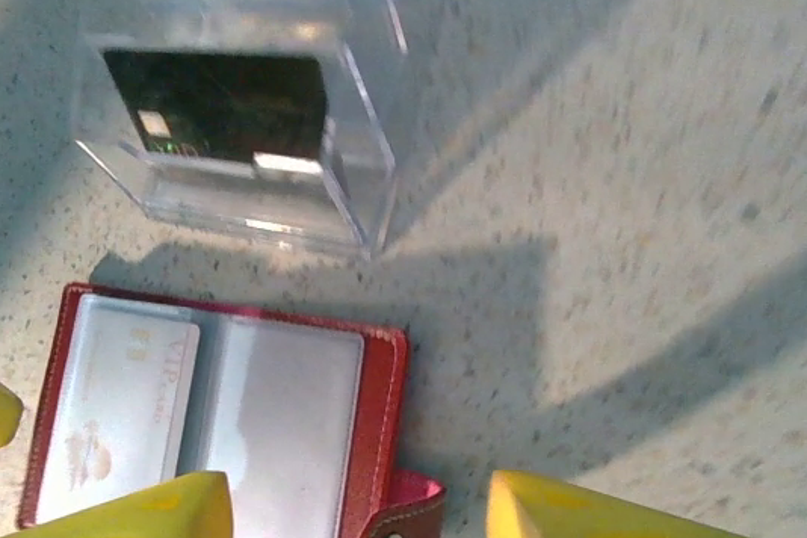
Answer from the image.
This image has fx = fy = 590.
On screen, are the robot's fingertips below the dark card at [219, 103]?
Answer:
Yes.
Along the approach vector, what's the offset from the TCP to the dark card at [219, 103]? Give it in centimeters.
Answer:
~11.8 centimeters.
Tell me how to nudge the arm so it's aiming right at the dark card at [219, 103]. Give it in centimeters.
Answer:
Left: 4.2 centimeters, up: 4.2 centimeters.
